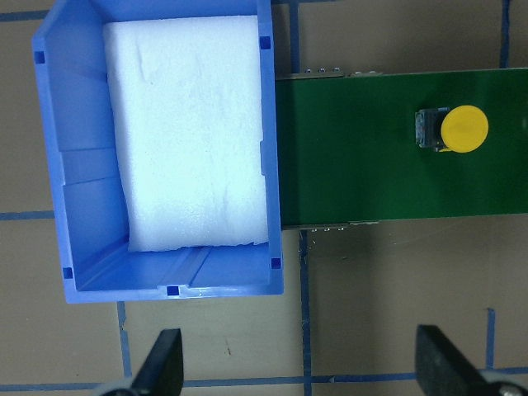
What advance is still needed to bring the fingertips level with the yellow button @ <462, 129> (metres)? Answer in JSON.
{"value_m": 0.181}

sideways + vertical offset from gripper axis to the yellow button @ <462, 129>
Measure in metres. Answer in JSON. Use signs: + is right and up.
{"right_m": 0.155, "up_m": 0.098}

